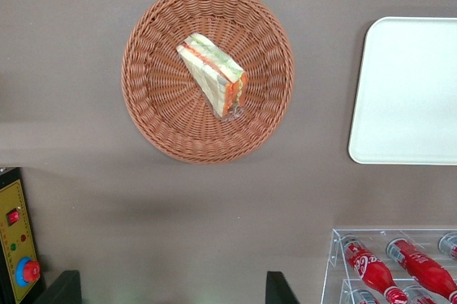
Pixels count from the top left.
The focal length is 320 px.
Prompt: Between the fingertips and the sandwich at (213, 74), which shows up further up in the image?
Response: the sandwich at (213, 74)

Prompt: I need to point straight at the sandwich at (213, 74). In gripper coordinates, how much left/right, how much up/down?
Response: right: 3.6 cm / up: 15.1 cm

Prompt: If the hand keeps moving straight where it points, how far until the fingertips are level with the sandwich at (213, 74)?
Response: 33.8 cm

